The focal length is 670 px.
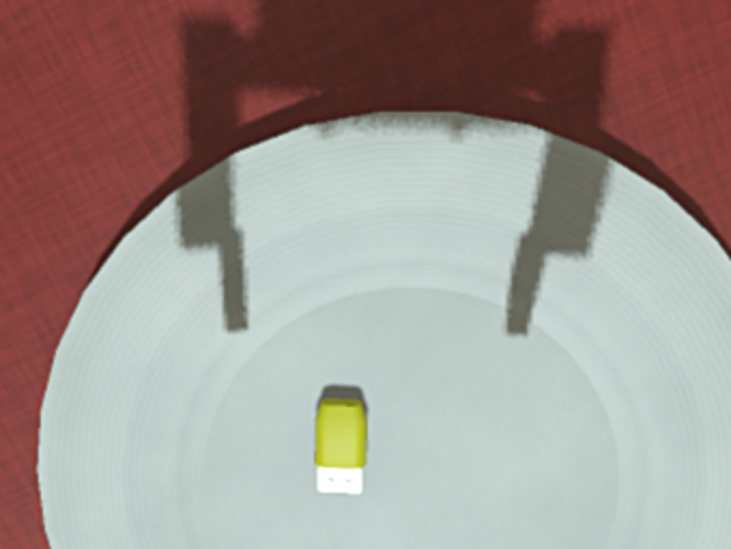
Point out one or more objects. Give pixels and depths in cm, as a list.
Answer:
- plug [340, 444]: 21.6 cm
- plate [484, 474]: 22.5 cm

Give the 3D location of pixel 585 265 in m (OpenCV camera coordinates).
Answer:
(0.068, -0.002, 0.206)

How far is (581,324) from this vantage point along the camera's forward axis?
213mm

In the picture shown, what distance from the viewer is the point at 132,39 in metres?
0.211

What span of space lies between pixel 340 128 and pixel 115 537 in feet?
0.520

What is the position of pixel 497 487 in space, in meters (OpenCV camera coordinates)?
(0.046, 0.074, 0.226)

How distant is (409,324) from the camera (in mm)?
218

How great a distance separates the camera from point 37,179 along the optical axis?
8.62 inches

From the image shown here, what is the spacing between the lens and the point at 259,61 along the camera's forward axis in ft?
0.692

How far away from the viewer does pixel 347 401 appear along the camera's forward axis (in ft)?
0.720

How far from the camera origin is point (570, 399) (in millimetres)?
220

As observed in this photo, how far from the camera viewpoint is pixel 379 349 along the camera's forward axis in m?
0.220
